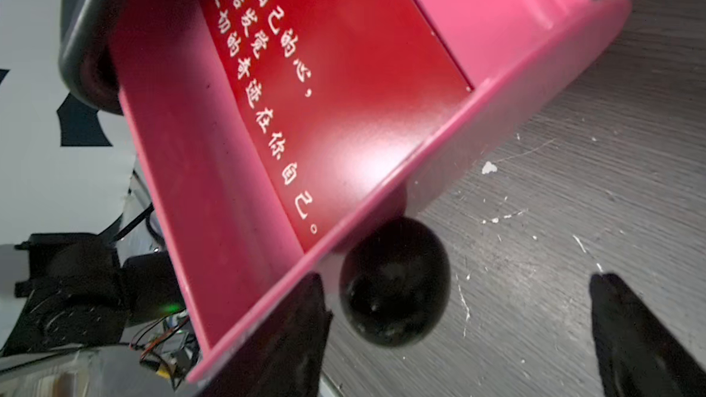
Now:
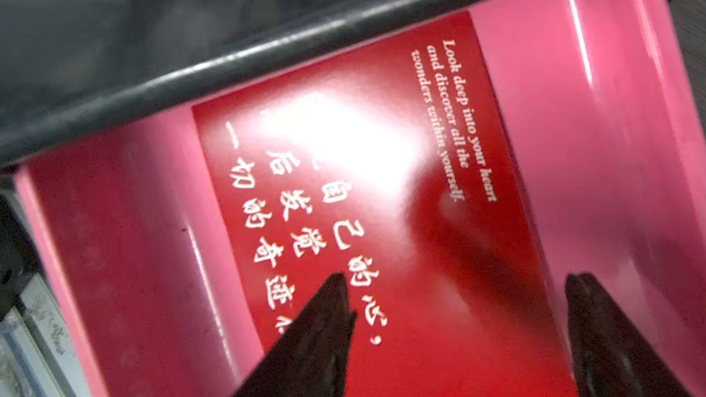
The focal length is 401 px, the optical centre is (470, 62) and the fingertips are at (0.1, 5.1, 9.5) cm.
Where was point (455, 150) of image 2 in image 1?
out of view
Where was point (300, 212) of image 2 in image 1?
[252, 24]
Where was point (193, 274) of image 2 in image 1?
[215, 115]
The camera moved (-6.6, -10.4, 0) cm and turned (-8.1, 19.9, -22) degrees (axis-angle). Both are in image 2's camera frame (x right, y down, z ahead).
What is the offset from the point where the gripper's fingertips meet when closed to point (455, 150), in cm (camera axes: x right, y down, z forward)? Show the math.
Match in image 1: out of view, so can't triangulate
Depth: about 9.5 cm
Right of the camera = (x - centre x) * depth / focal length = (455 - 470) * 9.5 / 401 = -0.4 cm
Down from the camera = (y - centre y) * depth / focal length = (150 - 62) * 9.5 / 401 = 2.1 cm
From the fingertips = (right, down, depth) - fingertips = (-0.4, 2.1, 9.5) - (0.1, 5.1, 9.5) = (-0.5, -3.0, 0.0) cm
Would the fingertips close on that exact spot? no
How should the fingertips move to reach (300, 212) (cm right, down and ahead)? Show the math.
Match in image 1: (252, 24)
Lens distortion: small
With the camera's turn undone = (252, 24) rotated by (8.1, -19.9, 22) degrees = (64, -197)
Parallax in y = -197 - 212 = -409 px
Pixels from centre = -197 - 62 = -259 px
Depth = (focal length * move down - pixels from centre * move ahead) / parallax = (401 * (-10.4) - (-259) * 0) / (-409) = (-4170.4 - 0) / (-409) = -4170.4 / (-409) = 10.2 cm
Right of the camera: about -4.3 cm
Down from the camera: about 3.6 cm
From the fingertips = (right, down, depth) - fingertips = (-4.3, 3.6, 10.2) - (0.1, 5.1, 9.5) = (-4.4, -1.5, 0.7) cm
Would the fingertips close on that exact spot? maybe
